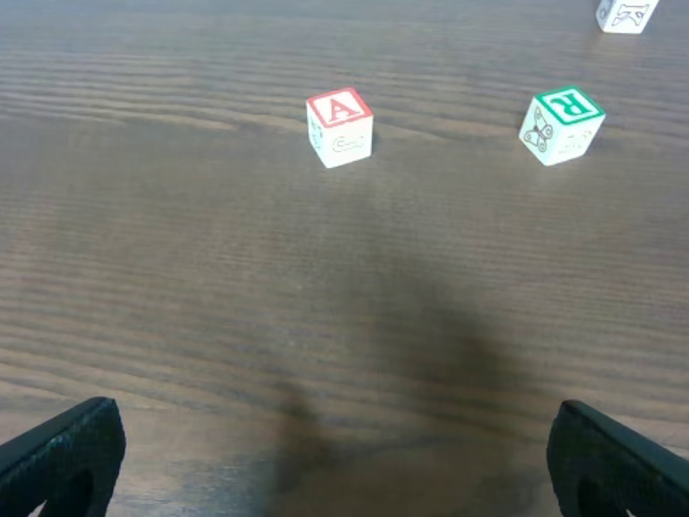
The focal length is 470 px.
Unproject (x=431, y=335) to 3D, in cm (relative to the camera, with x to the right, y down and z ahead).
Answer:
(4.0, 3.5, 21.6)

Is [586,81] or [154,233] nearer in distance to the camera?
[154,233]

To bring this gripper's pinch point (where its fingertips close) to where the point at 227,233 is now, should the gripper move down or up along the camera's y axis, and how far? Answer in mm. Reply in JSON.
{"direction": "up", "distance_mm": 47}

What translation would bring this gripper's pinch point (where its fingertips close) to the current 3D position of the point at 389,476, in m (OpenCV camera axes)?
(0.021, 0.051, 0.086)

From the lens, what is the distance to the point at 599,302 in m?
0.226

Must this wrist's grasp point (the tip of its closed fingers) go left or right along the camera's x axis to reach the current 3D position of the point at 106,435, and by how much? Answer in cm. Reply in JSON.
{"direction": "left", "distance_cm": 4.3}

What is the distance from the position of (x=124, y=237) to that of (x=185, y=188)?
0.044 meters

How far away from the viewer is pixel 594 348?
0.699 feet

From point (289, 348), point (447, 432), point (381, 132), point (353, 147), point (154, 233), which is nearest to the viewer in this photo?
point (447, 432)

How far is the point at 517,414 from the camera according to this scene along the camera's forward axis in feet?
0.641

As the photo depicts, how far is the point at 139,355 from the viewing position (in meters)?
0.208

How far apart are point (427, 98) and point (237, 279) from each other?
181mm

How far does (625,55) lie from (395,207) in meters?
0.231

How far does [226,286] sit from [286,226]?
4.7 cm

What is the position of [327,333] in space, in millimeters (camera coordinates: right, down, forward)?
(-8, 35, 216)

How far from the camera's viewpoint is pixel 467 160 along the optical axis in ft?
0.922

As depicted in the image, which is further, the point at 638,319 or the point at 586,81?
the point at 586,81

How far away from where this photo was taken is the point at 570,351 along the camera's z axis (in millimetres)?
212

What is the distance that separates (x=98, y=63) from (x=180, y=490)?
30.9cm

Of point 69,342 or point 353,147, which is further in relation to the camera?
point 353,147

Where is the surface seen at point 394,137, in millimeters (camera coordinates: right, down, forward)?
(31, -76, 293)

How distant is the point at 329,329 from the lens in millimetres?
217

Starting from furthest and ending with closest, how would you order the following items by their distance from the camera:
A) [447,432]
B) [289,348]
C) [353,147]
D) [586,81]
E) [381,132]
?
[586,81], [381,132], [353,147], [289,348], [447,432]

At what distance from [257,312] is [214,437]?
5.9 centimetres

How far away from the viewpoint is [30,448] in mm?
68

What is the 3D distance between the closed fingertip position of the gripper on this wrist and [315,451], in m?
0.101

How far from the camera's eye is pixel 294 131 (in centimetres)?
29.5
